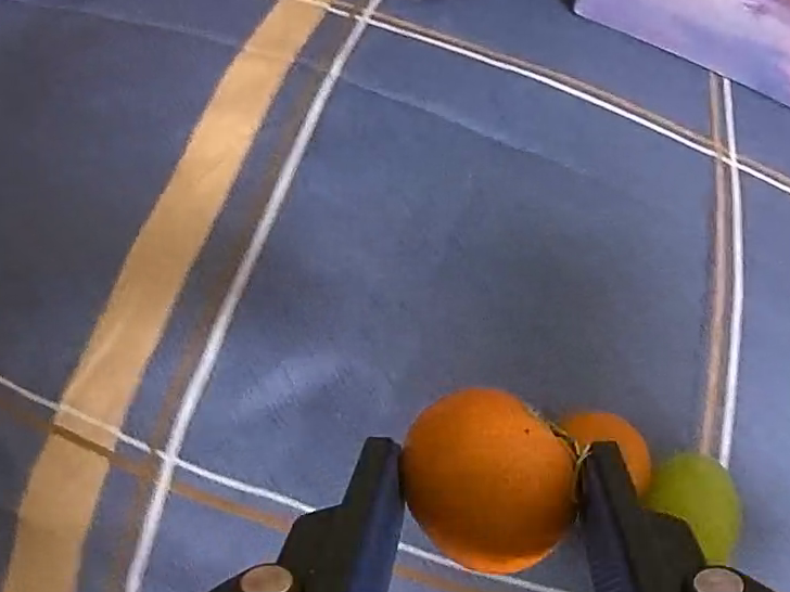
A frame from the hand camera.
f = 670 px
Query: Pick the nearer of the green fruit at (x=691, y=489) and the orange fruit at (x=486, y=474).
A: the green fruit
B: the orange fruit
Result: B
Query: From this photo, how wide is the orange fruit at (x=486, y=474)?
A: 134mm
B: 16mm
C: 33mm
D: 66mm
Result: C
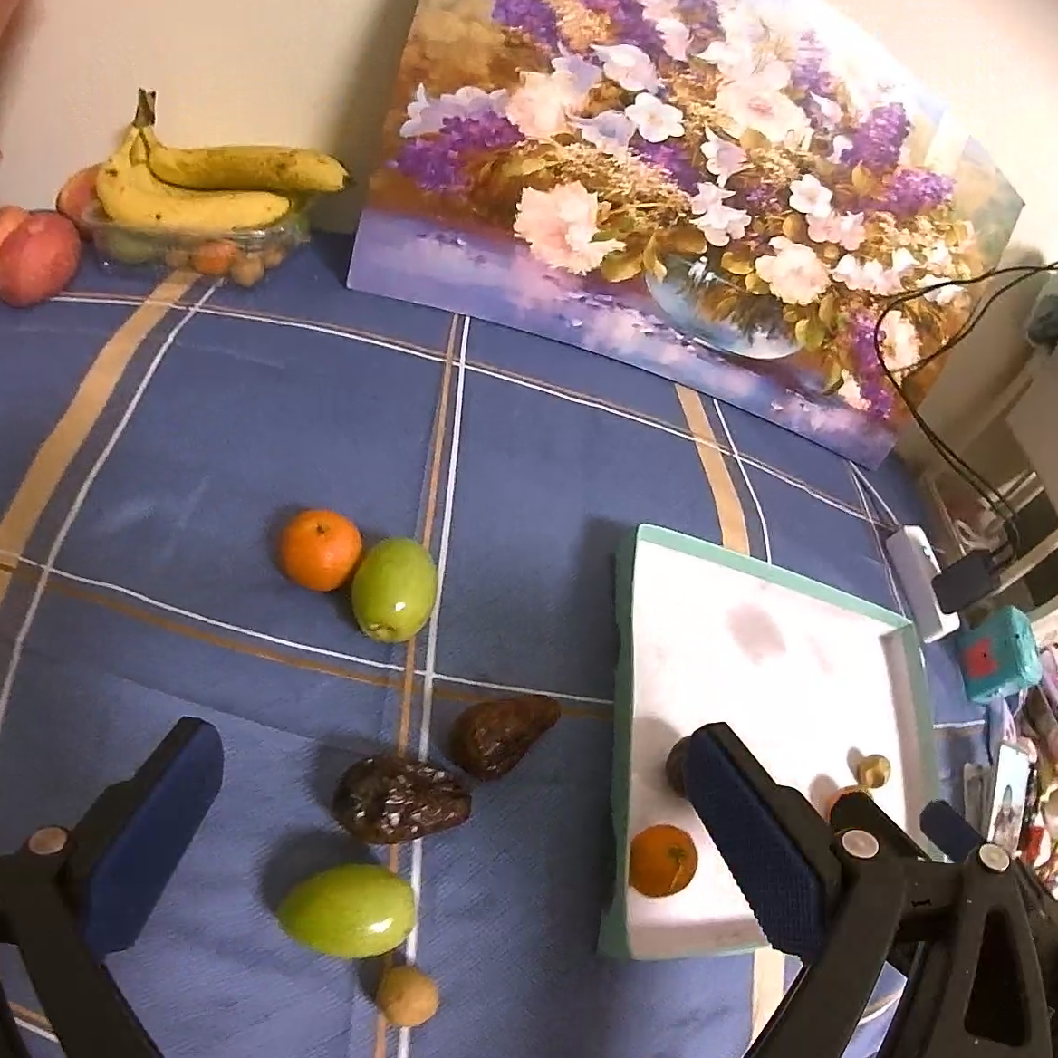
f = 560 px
Query: Pick the nearer of the green mango at (x=351, y=912) and the tray at (x=809, y=671).
A: the green mango
B: the tray
Result: A
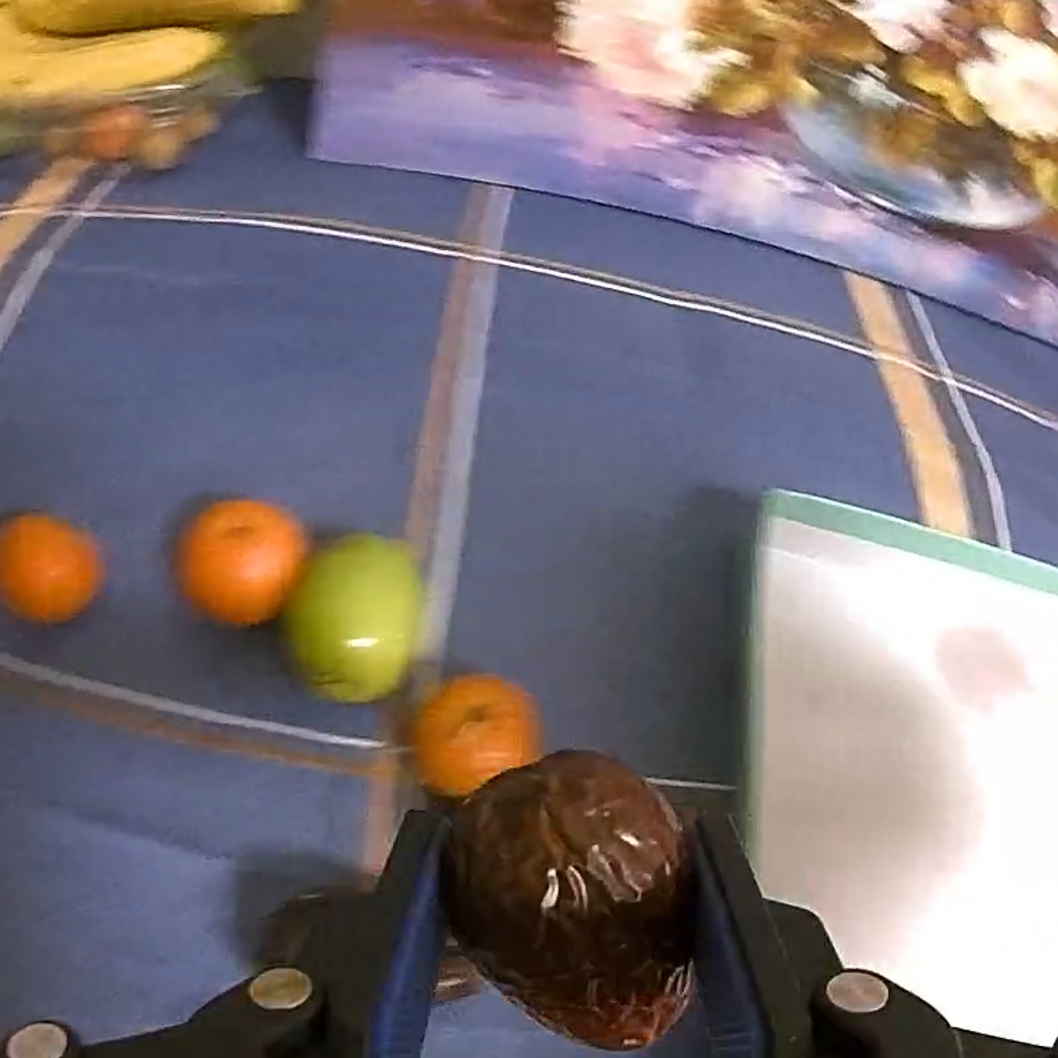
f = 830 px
Query: Pick the nearer of the green apple at (x=353, y=611) and the wrinkly dark fruit at (x=570, y=867).
A: the green apple
B: the wrinkly dark fruit
Result: B
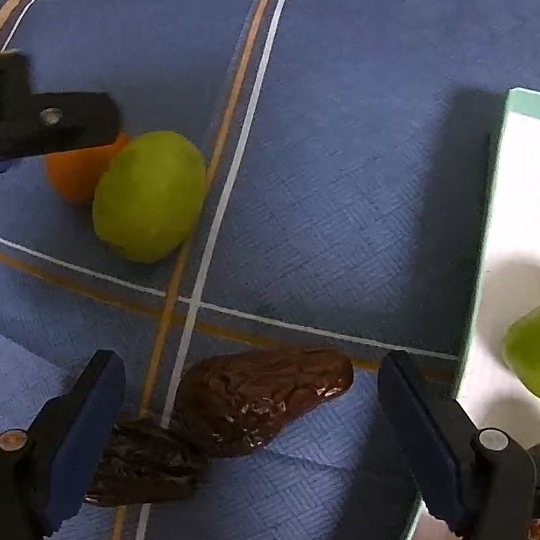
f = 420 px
Query: Pick the nearer of the dark brown fruit at (x=236, y=401) and the green fruit at (x=149, y=195).
A: the green fruit
B: the dark brown fruit
Result: B
